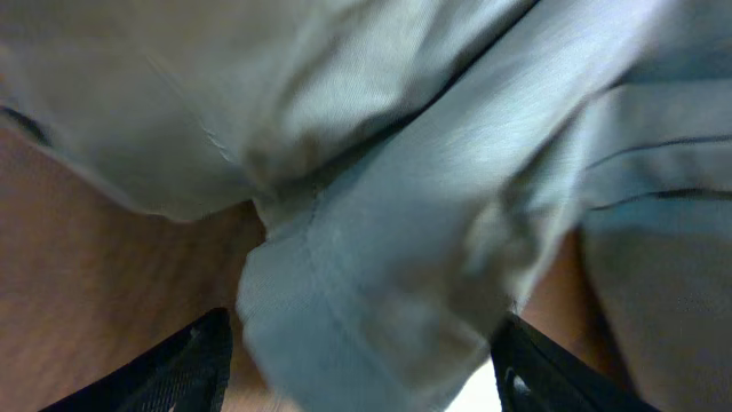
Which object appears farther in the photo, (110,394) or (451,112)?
(451,112)

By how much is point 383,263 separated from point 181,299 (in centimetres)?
6.0

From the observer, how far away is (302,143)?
0.266 ft

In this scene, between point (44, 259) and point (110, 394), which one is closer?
point (110, 394)

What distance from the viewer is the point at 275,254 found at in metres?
0.08

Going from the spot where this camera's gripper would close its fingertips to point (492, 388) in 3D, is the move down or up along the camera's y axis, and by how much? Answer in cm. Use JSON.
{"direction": "down", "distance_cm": 1.9}

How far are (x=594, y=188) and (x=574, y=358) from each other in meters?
0.05

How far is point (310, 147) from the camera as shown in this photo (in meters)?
0.08

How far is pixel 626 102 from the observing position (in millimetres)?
91

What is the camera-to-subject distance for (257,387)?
10.1 cm

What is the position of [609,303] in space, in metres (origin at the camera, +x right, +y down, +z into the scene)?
(0.071, 0.029, 0.107)

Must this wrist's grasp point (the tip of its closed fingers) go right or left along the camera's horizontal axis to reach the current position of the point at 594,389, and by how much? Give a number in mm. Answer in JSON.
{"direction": "right", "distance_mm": 38}

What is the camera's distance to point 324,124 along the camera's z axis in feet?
0.26

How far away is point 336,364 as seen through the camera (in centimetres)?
7.4

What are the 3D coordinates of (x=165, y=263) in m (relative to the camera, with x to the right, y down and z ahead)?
(-0.052, 0.016, 0.098)

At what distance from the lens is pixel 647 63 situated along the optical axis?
8.6 centimetres

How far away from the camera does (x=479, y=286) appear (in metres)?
0.08

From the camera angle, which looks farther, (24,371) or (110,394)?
(24,371)

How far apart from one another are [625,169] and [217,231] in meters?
0.11

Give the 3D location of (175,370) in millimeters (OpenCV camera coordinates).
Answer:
(-34, 30, 67)

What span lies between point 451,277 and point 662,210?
6.5 centimetres

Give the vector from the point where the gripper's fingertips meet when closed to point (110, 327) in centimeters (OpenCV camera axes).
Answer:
(-6.6, -0.2, 0.2)

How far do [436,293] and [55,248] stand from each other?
97 mm

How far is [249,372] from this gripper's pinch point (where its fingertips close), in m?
0.03

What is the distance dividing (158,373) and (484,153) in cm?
7.1
